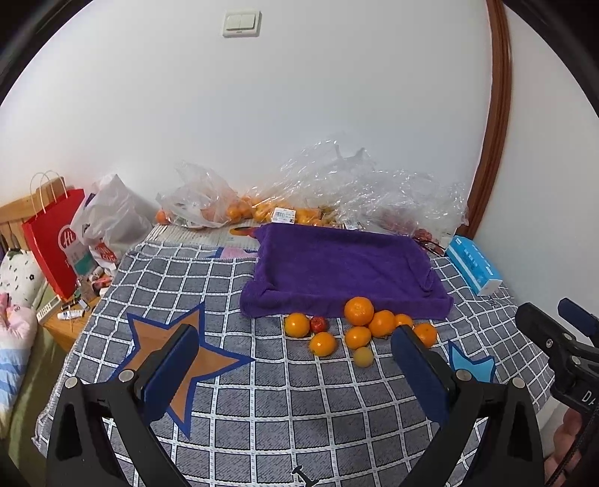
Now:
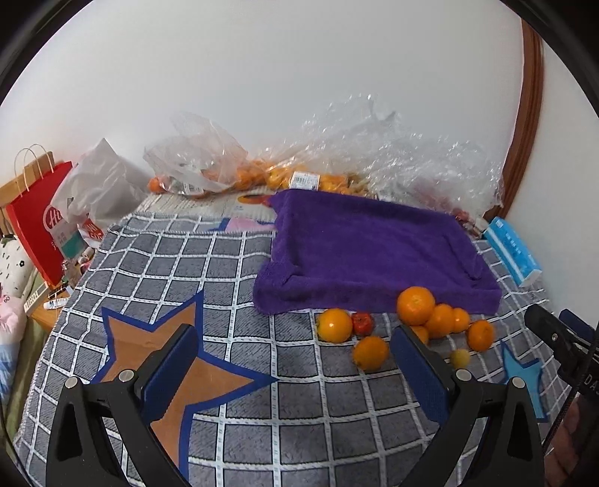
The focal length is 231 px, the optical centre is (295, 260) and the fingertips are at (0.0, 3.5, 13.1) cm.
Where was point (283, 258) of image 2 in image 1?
[262, 278]
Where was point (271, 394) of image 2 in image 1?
[250, 369]
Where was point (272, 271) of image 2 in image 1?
[252, 287]
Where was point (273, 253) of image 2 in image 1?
[255, 275]
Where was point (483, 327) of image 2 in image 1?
[424, 328]
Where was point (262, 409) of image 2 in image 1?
[244, 378]
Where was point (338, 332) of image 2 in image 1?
[298, 329]
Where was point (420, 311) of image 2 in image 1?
[361, 315]
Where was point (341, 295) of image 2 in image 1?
[305, 304]
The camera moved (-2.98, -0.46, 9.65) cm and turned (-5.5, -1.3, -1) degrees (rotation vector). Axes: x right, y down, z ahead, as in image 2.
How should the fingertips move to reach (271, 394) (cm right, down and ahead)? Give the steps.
Match in image 1: (250, 369)
Lens distortion: noticeable, but triangulation still works here
Without the rotation = (250, 369) rotated by (5.5, 1.3, 1) degrees = (255, 342)
Shift in y = 342 − 394 = -52 px
Pixels from centre = 342 − 260 = 82 px
Depth = (focal length × move down − pixels from centre × move ahead) / shift = (231 × (-0.46) − 82 × 9.65) / (-52) = (-106.26 − 791.3) / (-52) = -897.56 / (-52) = 17.3 cm
Right of the camera ≈ -2.1 cm
Down from the camera ≈ 11.5 cm
From the fingertips = (right, down, depth) − fingertips = (-2.1, 11.5, 17.3) − (0.0, 3.5, 13.1) = (-2.1, 8.0, 4.2) cm
Between the fingers? no
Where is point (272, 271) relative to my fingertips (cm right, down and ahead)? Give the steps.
Match in image 1: (252, 287)
Lens distortion: too large to triangulate
Estimated depth ≈ 21.7 cm
Right of the camera = (x − centre x) × depth / focal length = (272 − 295) × 21.7 / 231 = -2.2 cm
Down from the camera = (y − centre y) × depth / focal length = (271 − 260) × 21.7 / 231 = 1.0 cm
From the fingertips = (right, down, depth) − fingertips = (-2.2, 1.0, 21.7) − (0.0, 3.5, 13.1) = (-2.2, -2.5, 8.6) cm
Between the fingers? no
